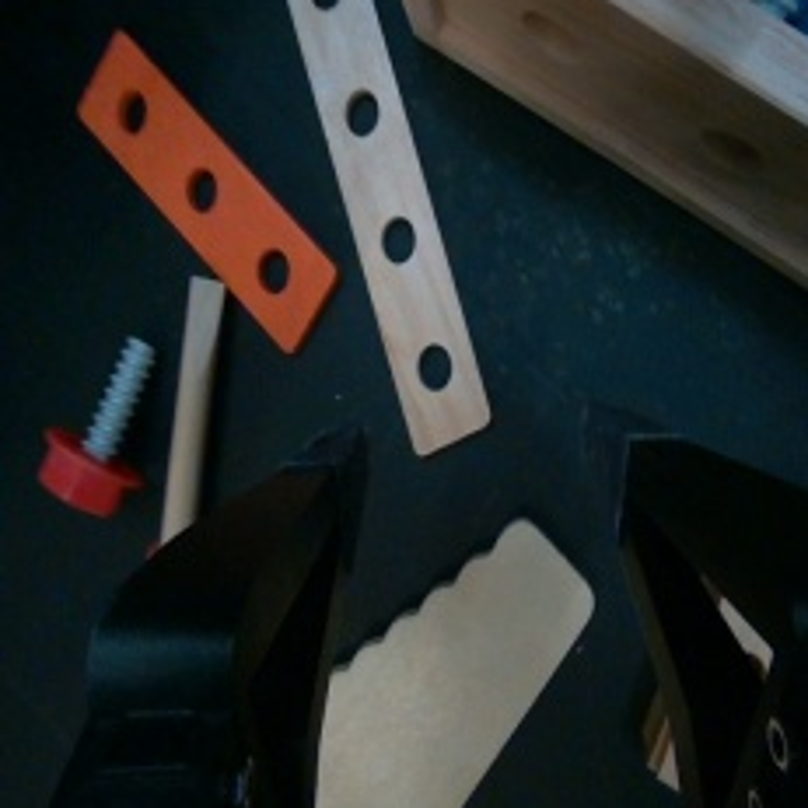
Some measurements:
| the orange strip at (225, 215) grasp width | 30 mm |
